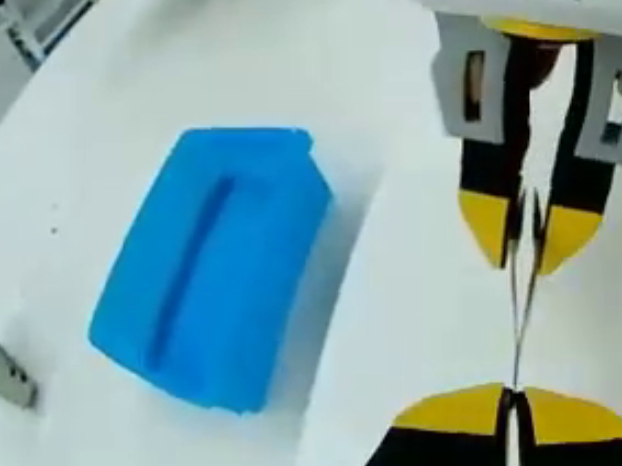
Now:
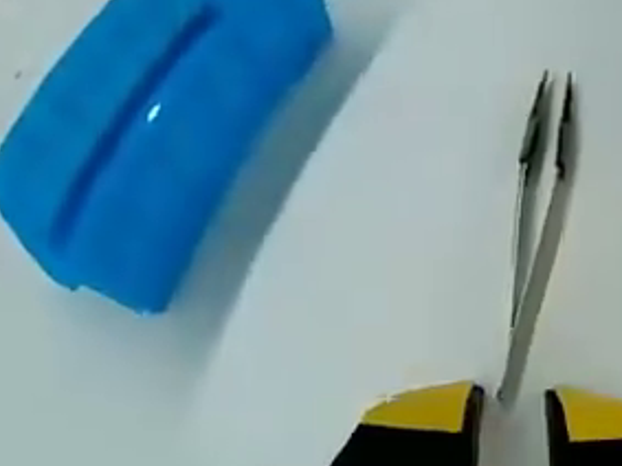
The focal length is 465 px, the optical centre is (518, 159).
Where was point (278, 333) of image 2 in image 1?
[346, 407]
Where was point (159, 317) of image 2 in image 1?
[255, 416]
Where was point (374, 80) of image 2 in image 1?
[372, 226]
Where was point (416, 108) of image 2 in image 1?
[405, 244]
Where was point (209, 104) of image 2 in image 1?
[267, 269]
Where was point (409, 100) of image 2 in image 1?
[399, 238]
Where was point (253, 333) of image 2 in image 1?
[329, 410]
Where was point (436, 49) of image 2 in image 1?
[410, 195]
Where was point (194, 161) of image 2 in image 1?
[265, 307]
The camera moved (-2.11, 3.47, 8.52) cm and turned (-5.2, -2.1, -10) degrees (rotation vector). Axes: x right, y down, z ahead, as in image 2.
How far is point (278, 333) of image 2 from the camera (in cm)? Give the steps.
Same point in image 1: (346, 407)
Lens distortion: too large to triangulate
Depth ≈ 13.1 cm
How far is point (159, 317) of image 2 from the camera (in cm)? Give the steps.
Same point in image 1: (255, 416)
Lens distortion: too large to triangulate
Depth ≈ 12.9 cm
